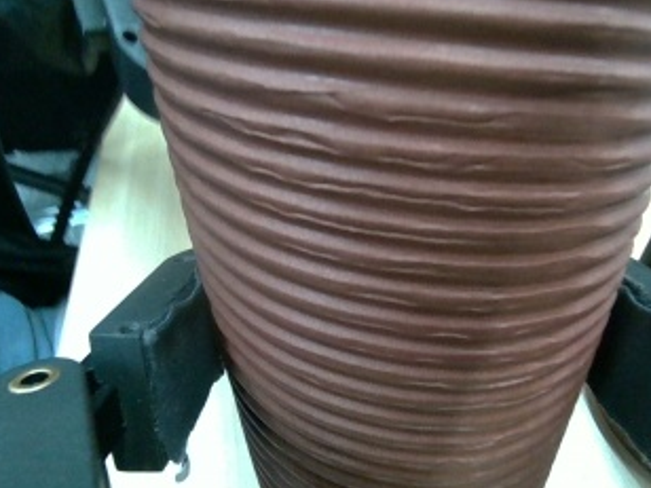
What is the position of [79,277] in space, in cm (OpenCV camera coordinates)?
(-14.4, 2.0, 27.9)

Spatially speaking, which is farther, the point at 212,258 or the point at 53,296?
the point at 53,296

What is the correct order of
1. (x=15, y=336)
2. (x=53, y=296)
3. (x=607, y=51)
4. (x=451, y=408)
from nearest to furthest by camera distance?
(x=607, y=51), (x=451, y=408), (x=15, y=336), (x=53, y=296)

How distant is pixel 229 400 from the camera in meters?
0.213

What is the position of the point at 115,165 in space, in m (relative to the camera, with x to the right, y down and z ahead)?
(-0.153, -0.057, 0.346)

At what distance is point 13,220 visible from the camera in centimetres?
41.3

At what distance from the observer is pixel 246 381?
0.072 meters

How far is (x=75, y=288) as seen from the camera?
0.274m

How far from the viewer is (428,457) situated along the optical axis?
0.207 feet

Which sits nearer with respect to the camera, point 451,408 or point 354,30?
point 354,30

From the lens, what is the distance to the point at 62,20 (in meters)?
0.244

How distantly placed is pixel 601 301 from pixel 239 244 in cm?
4.7

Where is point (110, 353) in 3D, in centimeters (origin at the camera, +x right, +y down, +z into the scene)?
(-2.9, 1.5, 6.5)

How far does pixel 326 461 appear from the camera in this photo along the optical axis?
69 millimetres

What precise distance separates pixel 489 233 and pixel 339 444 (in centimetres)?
3.9

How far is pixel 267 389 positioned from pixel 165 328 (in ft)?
0.056

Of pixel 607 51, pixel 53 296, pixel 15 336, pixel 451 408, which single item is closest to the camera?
pixel 607 51

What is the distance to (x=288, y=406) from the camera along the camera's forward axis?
66 mm

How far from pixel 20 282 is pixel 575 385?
1.115 feet

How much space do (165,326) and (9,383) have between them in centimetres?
2.0

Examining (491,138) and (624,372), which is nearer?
(491,138)

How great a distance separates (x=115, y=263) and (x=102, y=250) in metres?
0.016

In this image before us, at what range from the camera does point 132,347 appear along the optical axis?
0.064 m
